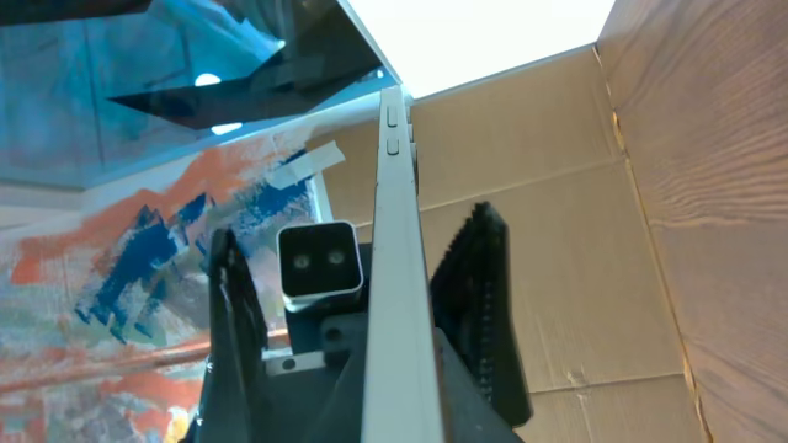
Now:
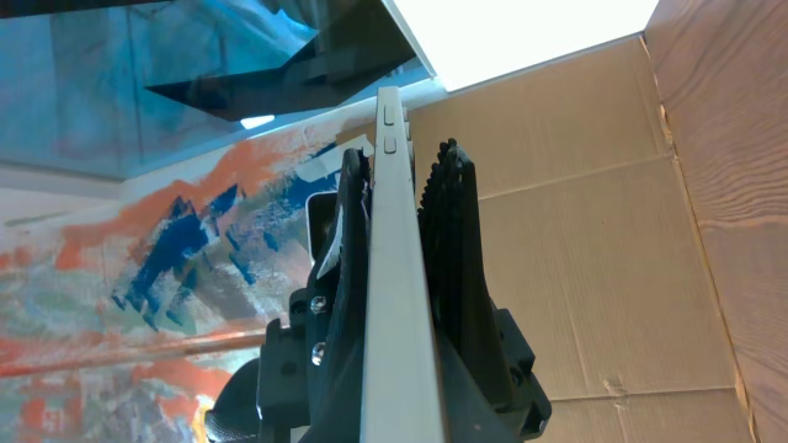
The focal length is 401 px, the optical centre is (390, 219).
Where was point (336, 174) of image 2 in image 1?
[306, 180]
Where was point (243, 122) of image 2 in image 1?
[210, 130]
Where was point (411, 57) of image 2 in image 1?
[377, 65]
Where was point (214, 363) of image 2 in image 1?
[187, 374]
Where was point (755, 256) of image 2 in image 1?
[696, 253]
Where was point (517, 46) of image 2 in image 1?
[479, 55]
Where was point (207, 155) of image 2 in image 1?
[173, 163]
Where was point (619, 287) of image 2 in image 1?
[580, 284]
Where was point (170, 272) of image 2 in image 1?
[138, 283]
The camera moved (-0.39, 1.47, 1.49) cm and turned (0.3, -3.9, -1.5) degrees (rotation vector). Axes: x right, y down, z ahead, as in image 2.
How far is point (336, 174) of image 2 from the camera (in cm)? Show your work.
In image 1: (306, 180)
Lens distortion: small
With the camera's turn undone = (306, 180) rotated by (-0.3, 3.9, 1.5) degrees = (335, 181)
Disparity in y = 181 − 174 = 7 px, too small to triangulate
Depth by eye ≈ 85.9 cm
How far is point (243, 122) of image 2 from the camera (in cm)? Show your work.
In image 1: (210, 130)
Lens distortion: small
With the camera's turn undone = (210, 130) rotated by (-0.3, 3.9, 1.5) degrees = (244, 130)
Disparity in y = 130 − 122 = 8 px, too small to triangulate
Depth by eye ≈ 94.6 cm
